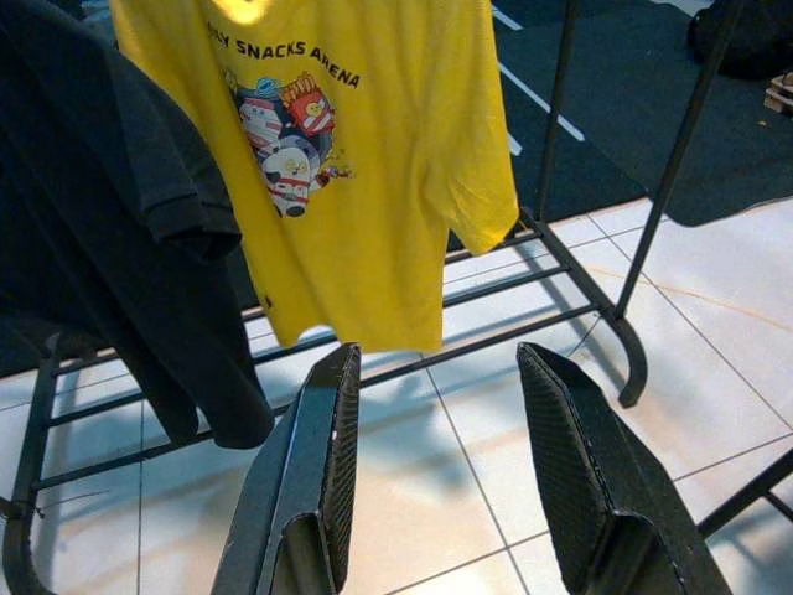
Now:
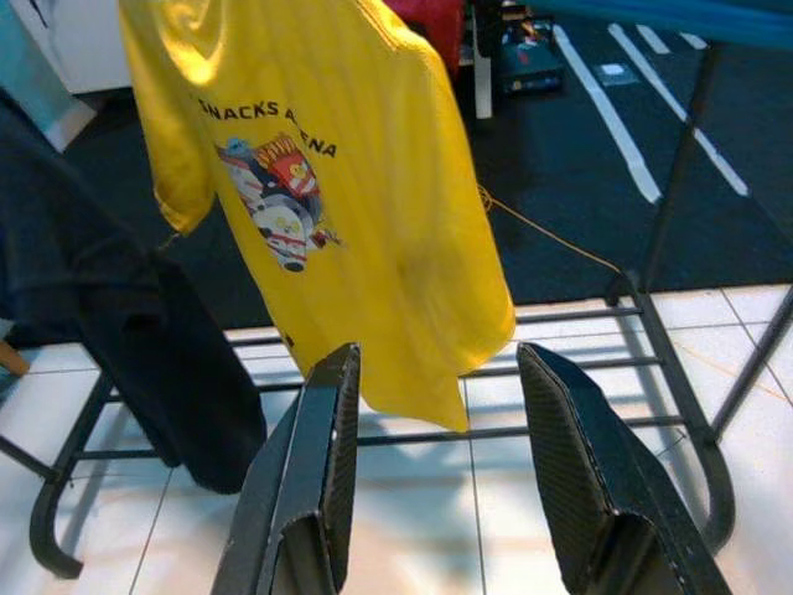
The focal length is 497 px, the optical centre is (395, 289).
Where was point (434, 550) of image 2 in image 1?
[426, 469]
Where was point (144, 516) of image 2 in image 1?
[125, 533]
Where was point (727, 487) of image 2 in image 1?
[638, 344]
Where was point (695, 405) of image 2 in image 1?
[601, 294]
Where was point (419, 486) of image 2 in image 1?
[396, 422]
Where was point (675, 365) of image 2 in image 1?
[579, 269]
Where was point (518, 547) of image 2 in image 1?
[494, 444]
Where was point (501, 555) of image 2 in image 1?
[483, 455]
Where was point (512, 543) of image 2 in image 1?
[489, 442]
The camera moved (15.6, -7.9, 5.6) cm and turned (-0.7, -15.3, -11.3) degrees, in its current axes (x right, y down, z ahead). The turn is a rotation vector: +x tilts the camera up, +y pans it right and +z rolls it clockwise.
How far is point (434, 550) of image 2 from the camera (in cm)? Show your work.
Match in image 1: (426, 469)
Lens distortion: small
Corrected for the turn = (426, 469) rotated by (0.7, 15.3, 11.3) degrees = (526, 486)
Parallax in x = 526 − 434 = 92 px
Pixels from centre = 526 − 395 = 131 px
Depth = (focal length × move right − pixels from centre × move ahead) ÷ parallax = (497 × 15.6 − 131 × 5.6) ÷ 92 = (7753.2 − 733.6) ÷ 92 = 7019.6 ÷ 92 = 76.3 cm
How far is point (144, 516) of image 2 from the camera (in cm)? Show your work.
Match in image 1: (125, 533)
Lens distortion: small
Corrected for the turn = (125, 533) rotated by (0.7, 15.3, 11.3) degrees = (243, 461)
Parallax in x = 243 − 144 = 99 px
Pixels from centre = 243 − 395 = -152 px
Depth = (focal length × move right − pixels from centre × move ahead) ÷ parallax = (497 × 15.6 − (-152) × 5.6) ÷ 99 = (7753.2 − (-851.2)) ÷ 99 = 8604.4 ÷ 99 = 86.9 cm
